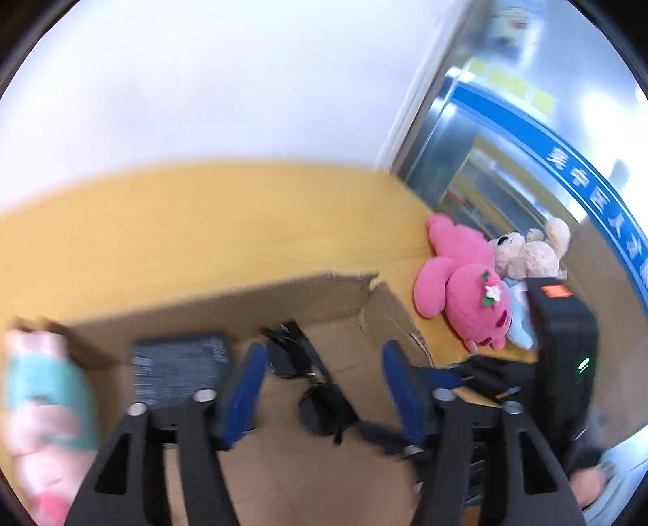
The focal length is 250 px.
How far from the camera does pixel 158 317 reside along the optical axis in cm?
17.9

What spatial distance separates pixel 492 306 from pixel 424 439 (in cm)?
31.8

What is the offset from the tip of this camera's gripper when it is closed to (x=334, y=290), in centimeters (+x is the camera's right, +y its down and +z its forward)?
(1.1, -2.4, 13.2)

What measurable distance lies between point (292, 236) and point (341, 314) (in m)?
0.176

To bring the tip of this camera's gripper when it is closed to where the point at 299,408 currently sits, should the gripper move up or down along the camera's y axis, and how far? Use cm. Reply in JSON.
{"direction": "down", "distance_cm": 9.6}

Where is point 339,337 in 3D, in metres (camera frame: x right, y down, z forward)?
(0.019, 0.071, 0.305)

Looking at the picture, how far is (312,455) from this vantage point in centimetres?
20.5

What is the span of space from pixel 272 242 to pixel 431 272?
26.6cm

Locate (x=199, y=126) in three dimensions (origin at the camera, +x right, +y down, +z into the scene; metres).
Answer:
(-0.279, -0.346, 0.429)

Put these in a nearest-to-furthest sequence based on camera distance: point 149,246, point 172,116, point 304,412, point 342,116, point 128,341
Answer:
point 128,341 < point 304,412 < point 149,246 < point 172,116 < point 342,116

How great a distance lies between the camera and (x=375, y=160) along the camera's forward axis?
0.775 meters

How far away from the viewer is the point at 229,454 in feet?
0.596

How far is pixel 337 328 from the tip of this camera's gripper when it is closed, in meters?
0.185

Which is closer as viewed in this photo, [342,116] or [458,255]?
[458,255]

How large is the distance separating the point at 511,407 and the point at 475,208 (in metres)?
0.733

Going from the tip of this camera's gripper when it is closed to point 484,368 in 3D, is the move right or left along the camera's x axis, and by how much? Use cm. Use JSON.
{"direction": "right", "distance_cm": 13.9}

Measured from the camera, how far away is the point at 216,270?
1.050ft

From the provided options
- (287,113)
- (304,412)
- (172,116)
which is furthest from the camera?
(287,113)

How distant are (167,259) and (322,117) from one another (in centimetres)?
52.7

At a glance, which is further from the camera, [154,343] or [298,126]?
[298,126]

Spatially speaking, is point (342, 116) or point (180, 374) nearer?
point (180, 374)

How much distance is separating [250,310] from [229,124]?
0.479 meters

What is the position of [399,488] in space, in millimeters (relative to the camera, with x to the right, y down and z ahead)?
(84, 233, 197)

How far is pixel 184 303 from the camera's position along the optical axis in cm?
18.5

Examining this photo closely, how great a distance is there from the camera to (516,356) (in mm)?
402

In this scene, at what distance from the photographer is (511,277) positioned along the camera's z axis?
0.434 meters

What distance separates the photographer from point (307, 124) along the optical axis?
55.9 cm
